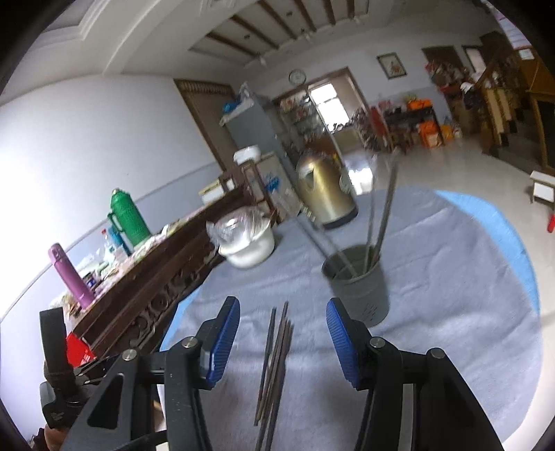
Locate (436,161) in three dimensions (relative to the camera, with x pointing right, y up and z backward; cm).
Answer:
(210.5, 112.2, -214.7)

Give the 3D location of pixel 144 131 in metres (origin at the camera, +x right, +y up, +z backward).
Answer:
(-1.339, 1.111, -1.562)

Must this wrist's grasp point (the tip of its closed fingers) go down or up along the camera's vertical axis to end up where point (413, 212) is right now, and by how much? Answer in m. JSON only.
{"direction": "up", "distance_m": 0.113}

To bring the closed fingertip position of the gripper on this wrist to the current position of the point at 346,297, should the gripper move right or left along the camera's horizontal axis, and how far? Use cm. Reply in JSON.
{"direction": "right", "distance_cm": 8.0}

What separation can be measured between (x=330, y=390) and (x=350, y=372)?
0.594ft

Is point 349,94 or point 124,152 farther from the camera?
point 349,94

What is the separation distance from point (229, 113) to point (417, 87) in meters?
3.672

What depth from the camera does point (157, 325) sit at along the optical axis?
536 mm

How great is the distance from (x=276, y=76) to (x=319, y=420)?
4996mm

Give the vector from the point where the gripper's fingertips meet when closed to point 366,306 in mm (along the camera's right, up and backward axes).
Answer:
(108, -42, -118)

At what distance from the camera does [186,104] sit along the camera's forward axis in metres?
2.134

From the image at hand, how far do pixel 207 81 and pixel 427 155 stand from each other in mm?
3706

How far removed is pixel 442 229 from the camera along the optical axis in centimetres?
32.8

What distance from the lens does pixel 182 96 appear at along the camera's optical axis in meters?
2.089

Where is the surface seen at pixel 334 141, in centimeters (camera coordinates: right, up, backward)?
(111.0, 214.0, -397.7)

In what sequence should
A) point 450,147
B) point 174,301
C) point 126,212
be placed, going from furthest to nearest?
point 450,147 > point 126,212 > point 174,301

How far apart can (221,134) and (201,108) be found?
512mm

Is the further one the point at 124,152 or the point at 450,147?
the point at 450,147

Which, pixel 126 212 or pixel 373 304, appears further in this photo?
pixel 126 212

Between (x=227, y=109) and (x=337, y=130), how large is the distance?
2.605 metres

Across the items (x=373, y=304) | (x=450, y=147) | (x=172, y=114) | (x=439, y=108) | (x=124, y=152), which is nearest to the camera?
(x=373, y=304)

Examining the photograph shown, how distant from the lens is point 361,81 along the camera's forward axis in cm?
308.1

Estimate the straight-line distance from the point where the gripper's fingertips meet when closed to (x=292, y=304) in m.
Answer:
0.264

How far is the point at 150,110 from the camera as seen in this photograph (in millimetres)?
1628

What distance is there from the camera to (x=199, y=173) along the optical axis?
216.6cm

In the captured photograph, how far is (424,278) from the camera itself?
27.1 centimetres

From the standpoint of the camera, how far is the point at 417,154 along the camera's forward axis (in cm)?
272.3
